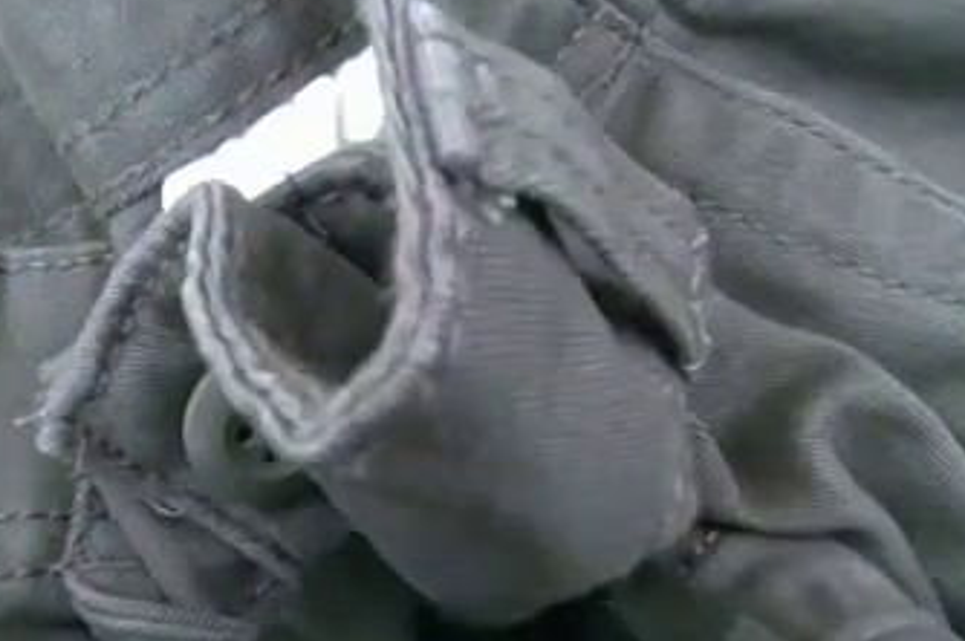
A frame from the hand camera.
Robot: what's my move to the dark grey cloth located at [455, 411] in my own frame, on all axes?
Move the gripper 0.2 in to the left, 1.1 in up and 1.2 in back.

